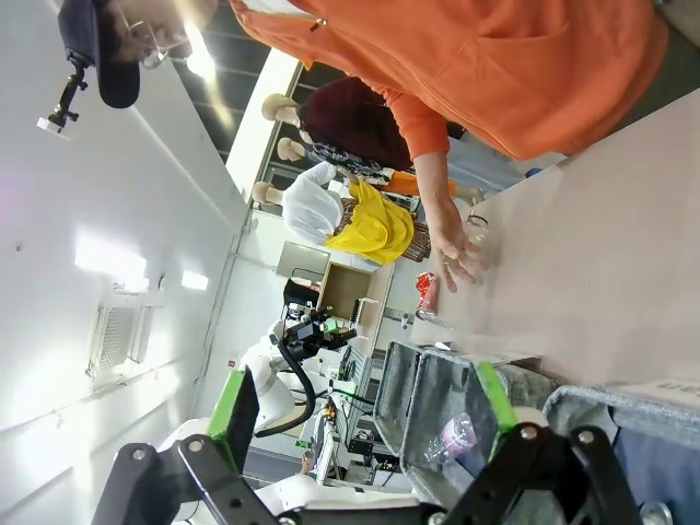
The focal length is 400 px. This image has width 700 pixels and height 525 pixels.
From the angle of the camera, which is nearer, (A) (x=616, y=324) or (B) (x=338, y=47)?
(A) (x=616, y=324)

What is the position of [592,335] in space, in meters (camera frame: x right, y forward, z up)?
(0.282, 0.401, -0.077)

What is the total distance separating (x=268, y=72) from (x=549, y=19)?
4728 mm

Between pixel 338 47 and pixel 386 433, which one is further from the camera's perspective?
pixel 386 433

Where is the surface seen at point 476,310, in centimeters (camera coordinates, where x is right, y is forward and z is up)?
(24.7, 75.5, -8.0)

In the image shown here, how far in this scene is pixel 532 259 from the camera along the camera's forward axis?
586 millimetres

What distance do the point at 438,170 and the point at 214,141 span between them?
13.524 feet

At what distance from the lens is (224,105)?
14.296 feet

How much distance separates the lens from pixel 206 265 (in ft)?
14.73

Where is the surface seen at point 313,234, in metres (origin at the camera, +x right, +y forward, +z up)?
(-0.250, 2.558, 0.228)

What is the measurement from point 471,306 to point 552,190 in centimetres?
30.3

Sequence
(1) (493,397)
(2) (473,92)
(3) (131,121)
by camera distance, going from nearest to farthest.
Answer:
1. (1) (493,397)
2. (2) (473,92)
3. (3) (131,121)

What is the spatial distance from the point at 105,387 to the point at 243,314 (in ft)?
7.79

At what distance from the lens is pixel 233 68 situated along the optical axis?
4282 mm

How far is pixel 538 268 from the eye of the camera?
1.835 ft

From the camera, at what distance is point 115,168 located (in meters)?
2.18

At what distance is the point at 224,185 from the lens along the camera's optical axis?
4.53 metres

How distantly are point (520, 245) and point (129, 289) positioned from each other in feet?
9.56

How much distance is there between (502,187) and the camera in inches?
89.28

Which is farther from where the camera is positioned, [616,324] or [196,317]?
[196,317]

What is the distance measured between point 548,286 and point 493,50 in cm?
33.1

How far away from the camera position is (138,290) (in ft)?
9.51

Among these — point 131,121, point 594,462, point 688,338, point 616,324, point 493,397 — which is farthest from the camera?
point 131,121
